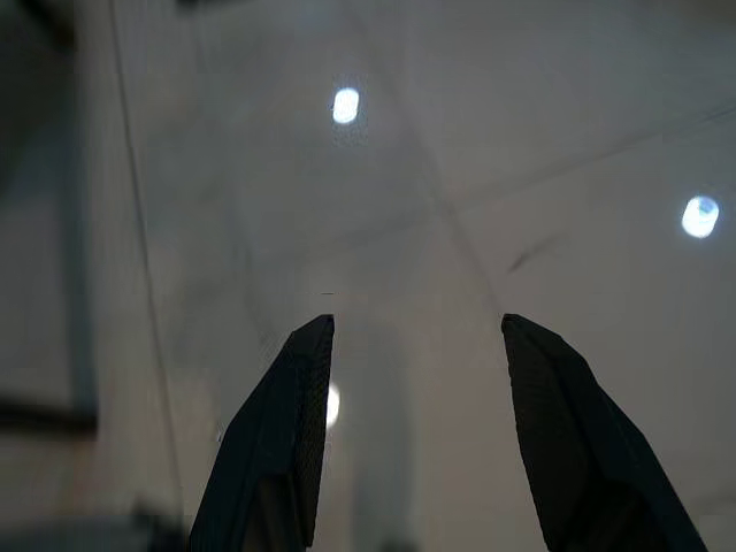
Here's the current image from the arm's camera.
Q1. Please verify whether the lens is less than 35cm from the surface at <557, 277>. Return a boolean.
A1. False

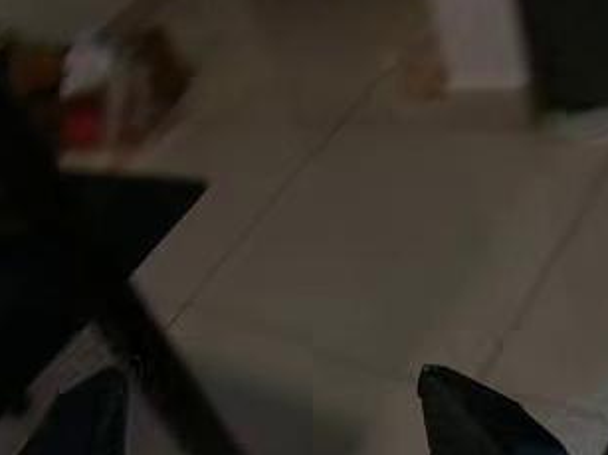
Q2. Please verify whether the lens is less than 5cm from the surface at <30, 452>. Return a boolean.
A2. False

